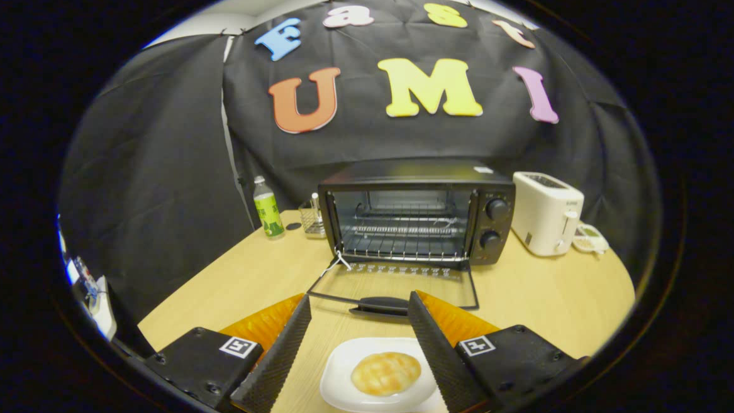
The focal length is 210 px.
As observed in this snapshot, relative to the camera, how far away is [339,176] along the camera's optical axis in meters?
0.383

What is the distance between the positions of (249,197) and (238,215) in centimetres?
11.5

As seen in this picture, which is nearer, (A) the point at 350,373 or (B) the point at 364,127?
(A) the point at 350,373

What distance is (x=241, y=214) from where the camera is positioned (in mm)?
818

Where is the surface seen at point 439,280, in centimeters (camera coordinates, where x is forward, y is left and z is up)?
(33.3, -13.4, -15.1)

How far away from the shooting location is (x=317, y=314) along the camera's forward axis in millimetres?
279

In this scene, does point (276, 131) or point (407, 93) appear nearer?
point (407, 93)

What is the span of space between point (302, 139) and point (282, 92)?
0.923 ft

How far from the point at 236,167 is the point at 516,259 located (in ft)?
3.497

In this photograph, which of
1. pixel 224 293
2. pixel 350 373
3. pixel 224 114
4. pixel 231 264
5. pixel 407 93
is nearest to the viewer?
pixel 350 373

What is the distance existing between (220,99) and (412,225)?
1.030 m

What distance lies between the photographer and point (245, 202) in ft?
2.796

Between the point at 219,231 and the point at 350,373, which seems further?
the point at 219,231

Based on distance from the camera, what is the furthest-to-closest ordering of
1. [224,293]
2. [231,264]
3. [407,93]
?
[407,93] > [231,264] > [224,293]

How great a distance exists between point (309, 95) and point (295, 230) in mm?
579

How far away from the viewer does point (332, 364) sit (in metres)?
0.181

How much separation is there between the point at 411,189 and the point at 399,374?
28.4cm

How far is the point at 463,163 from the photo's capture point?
1.417 ft

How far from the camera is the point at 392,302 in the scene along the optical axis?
0.251m

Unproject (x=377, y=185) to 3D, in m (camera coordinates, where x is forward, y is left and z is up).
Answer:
(0.319, -0.016, 0.038)

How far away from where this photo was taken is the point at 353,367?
0.585ft

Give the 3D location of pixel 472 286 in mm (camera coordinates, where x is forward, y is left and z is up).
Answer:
(281, -174, -146)

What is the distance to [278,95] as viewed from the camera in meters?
0.670
